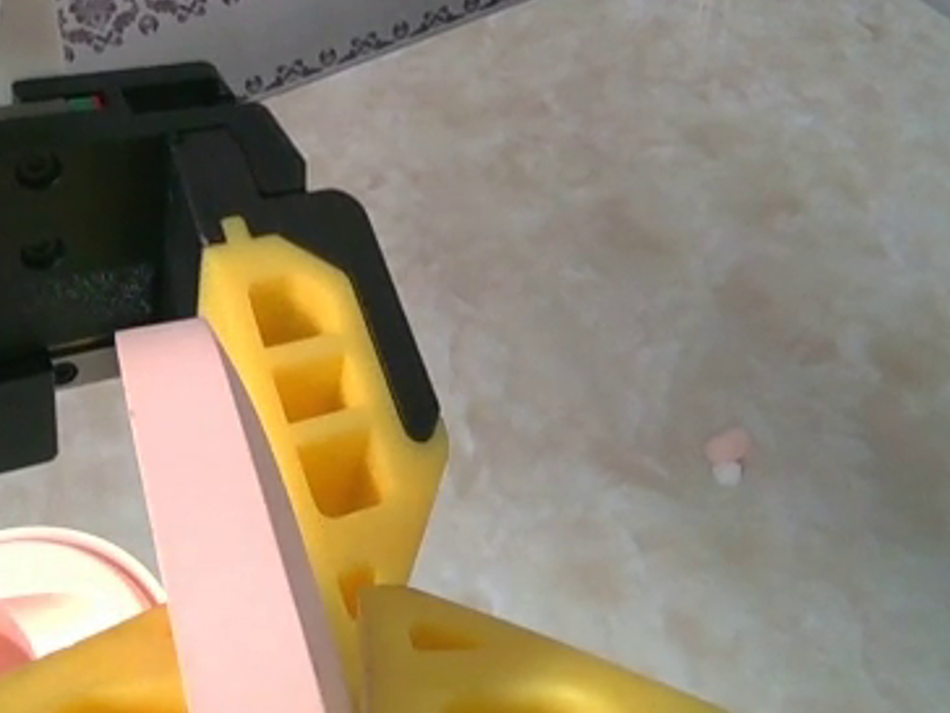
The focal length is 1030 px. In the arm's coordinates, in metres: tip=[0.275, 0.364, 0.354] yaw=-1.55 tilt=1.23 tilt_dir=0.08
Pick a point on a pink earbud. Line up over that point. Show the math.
Pink earbud: pixel (729, 455)
Where the gripper would land: (331, 631)
Offset right in the picture ~ 0.137 m
Offset up in the picture ~ 0.217 m
Picture right, in the arm's axes = (cos(yaw), sin(yaw)) = (cos(-1.55), sin(-1.55)) = (0.021, -1.000)
Picture up, in the arm's axes = (-sin(yaw), cos(yaw)) = (1.000, 0.021)
Move = offset right * picture right + offset up * picture up = 0.137 * (0.021, -1.000) + 0.217 * (1.000, 0.021) = (0.220, -0.132) m
Goal = tip + move = (0.275, 0.364) + (0.220, -0.132) = (0.495, 0.232) m
Length of the move = sqrt(0.220**2 + (-0.132)**2) = 0.257 m
Lined up before moving (within 0.02 m)? 0.257 >= 0.02, so no
